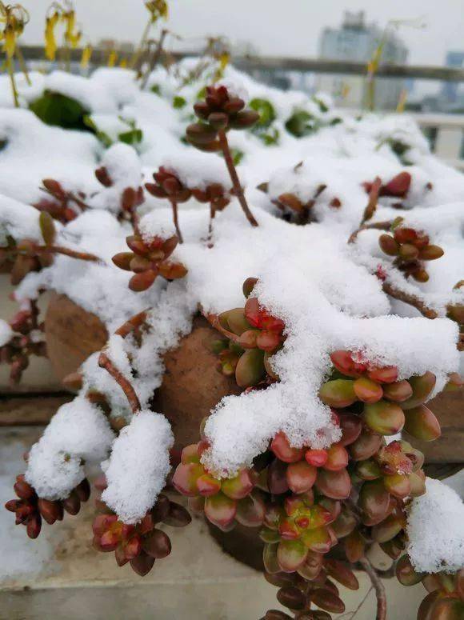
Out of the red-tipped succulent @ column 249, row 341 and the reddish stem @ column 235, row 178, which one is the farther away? the reddish stem
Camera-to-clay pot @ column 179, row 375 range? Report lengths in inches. ~16.6 in
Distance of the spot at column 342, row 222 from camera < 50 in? yes
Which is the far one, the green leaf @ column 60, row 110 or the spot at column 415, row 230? the green leaf @ column 60, row 110
